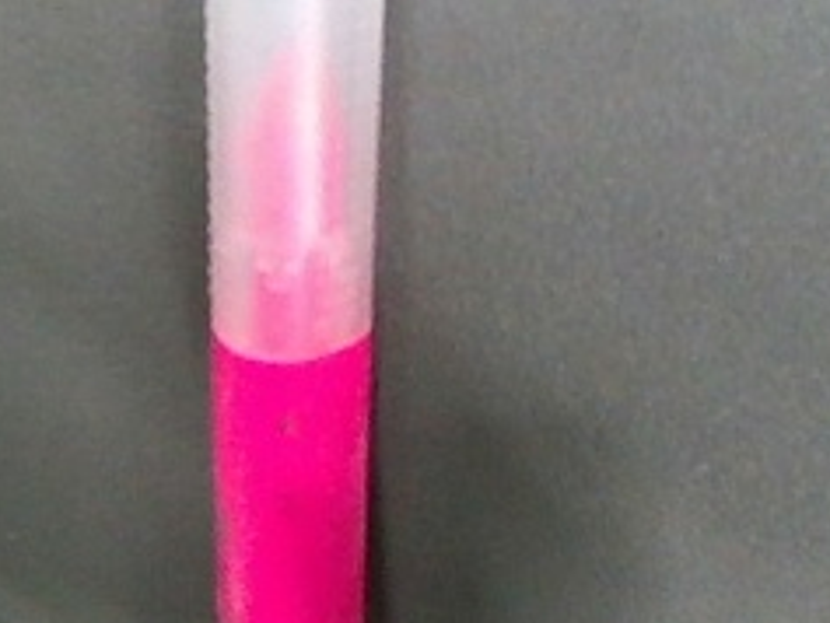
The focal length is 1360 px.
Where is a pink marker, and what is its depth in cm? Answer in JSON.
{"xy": [295, 1], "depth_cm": 11.3}
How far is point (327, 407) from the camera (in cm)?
12.8
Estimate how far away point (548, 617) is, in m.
0.15
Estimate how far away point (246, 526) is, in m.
0.13
